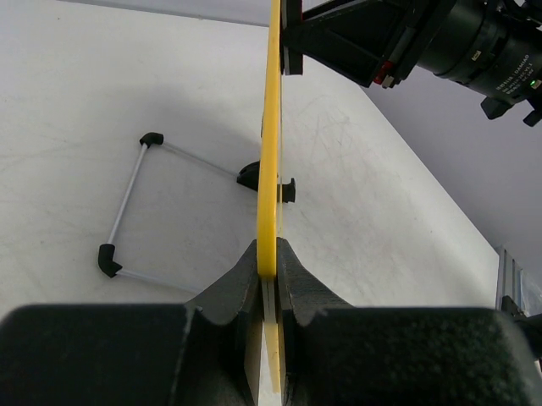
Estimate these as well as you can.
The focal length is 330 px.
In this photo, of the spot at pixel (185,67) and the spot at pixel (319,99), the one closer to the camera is the spot at pixel (185,67).
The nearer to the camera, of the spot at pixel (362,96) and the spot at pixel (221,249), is the spot at pixel (221,249).
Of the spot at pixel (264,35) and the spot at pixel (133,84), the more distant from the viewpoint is the spot at pixel (264,35).
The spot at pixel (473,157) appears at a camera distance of 30.5 inches.
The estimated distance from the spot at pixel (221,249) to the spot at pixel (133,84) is 8.4 inches.
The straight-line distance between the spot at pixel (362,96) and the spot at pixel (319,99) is 8.3 inches.
